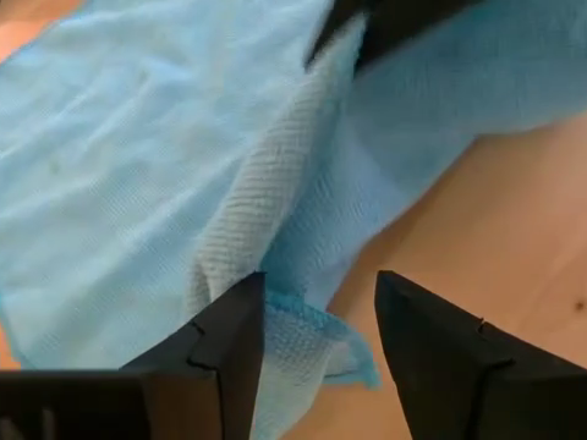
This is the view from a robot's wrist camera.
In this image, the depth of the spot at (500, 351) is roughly 6 cm.
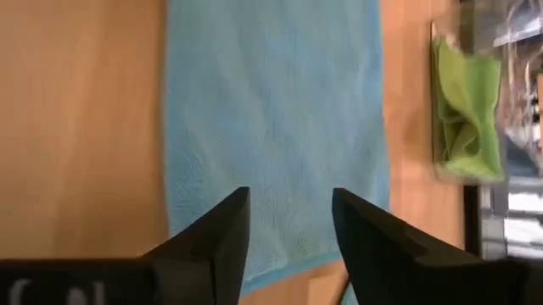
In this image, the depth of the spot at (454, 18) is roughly 39 cm.
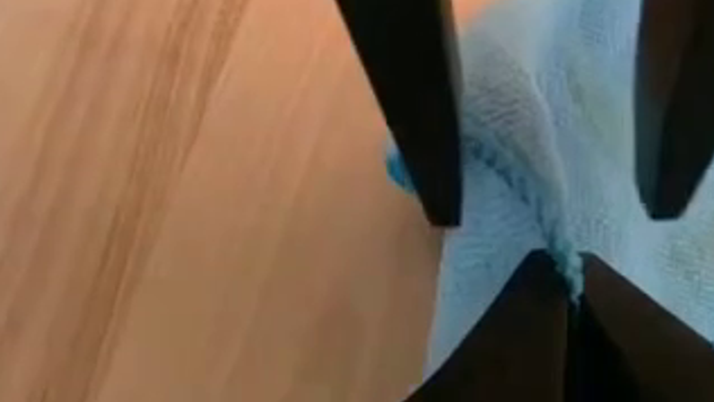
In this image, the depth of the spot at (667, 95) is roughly 8 cm.
